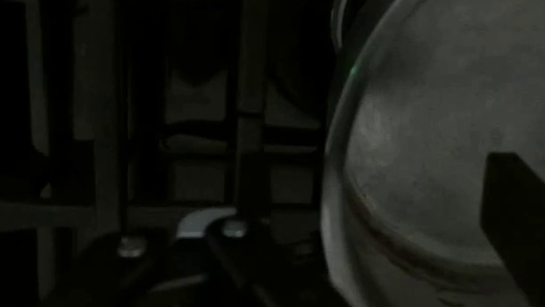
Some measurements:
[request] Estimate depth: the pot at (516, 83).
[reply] 232mm
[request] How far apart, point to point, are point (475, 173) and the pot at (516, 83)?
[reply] 36mm
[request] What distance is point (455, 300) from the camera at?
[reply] 236mm
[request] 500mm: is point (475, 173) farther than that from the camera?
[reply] No
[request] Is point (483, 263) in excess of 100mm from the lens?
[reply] Yes
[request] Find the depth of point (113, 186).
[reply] 240mm
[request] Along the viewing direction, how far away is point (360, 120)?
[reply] 234mm
